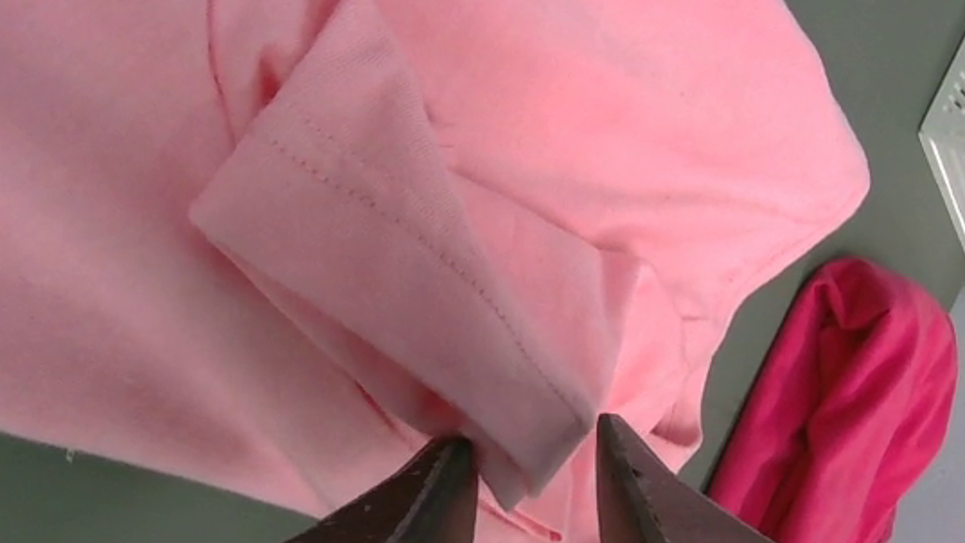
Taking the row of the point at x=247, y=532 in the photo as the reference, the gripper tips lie above it.
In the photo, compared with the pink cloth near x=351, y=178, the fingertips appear lower.
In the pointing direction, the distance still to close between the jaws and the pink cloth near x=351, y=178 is 0.9 inches.
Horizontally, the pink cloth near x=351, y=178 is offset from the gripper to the left.
